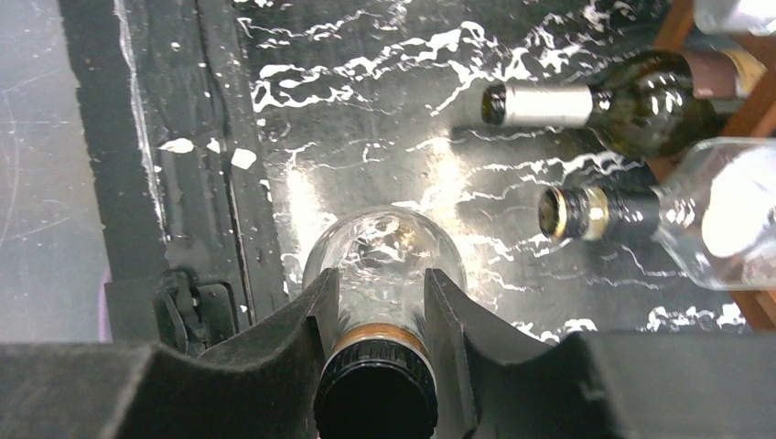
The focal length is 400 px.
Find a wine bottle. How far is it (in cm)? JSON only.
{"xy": [666, 96], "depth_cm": 25.7}
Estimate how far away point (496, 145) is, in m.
0.360
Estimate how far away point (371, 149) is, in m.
0.360
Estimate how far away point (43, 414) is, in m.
0.030
